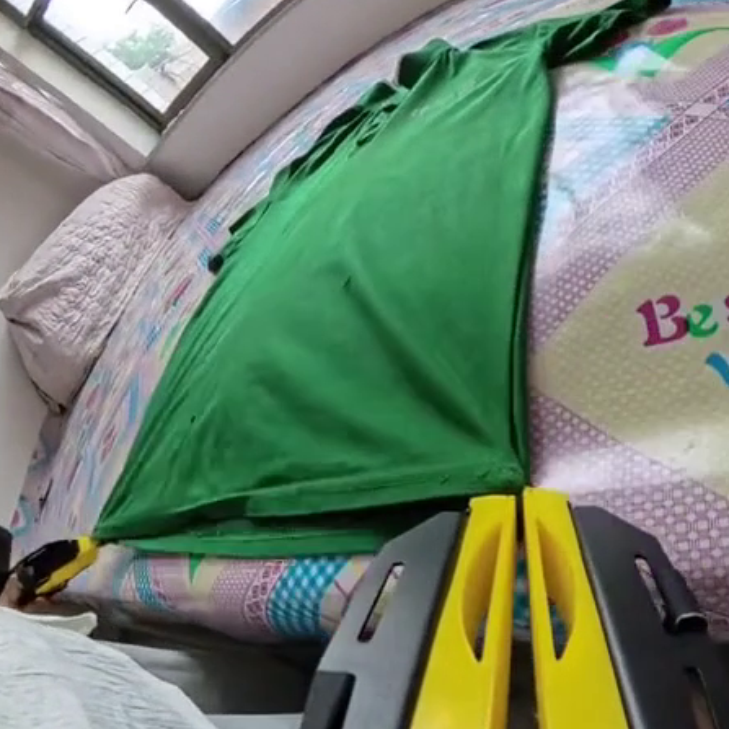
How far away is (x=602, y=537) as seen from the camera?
83mm

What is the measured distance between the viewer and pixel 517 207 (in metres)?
0.27

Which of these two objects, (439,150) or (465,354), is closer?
(465,354)

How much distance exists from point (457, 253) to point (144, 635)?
1.651 ft

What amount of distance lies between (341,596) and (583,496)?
0.13 m

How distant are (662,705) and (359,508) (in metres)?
0.18

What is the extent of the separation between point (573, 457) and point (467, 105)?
417 mm

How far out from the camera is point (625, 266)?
0.624 feet

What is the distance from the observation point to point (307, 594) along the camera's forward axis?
227 millimetres

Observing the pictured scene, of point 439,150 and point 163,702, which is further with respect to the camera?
point 439,150

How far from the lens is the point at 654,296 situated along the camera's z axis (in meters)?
0.17

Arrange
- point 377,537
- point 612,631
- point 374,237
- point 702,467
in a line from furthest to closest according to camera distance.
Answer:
point 374,237 > point 377,537 > point 702,467 > point 612,631

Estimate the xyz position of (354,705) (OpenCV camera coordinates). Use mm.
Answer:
(-5, 52, 61)

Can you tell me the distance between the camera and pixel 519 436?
180mm

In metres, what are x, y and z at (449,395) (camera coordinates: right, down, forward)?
(0.039, 0.014, 0.216)

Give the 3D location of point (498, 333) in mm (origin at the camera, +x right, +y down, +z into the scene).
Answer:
(62, -16, 217)

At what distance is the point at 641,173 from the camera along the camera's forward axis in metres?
0.22

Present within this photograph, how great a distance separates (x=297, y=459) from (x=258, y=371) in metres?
0.11

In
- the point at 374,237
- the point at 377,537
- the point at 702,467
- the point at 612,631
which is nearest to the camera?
the point at 612,631

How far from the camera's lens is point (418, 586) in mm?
83

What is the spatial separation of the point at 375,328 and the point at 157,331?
80.6cm

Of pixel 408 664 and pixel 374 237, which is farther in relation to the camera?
pixel 374 237

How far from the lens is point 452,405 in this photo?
8.36 inches
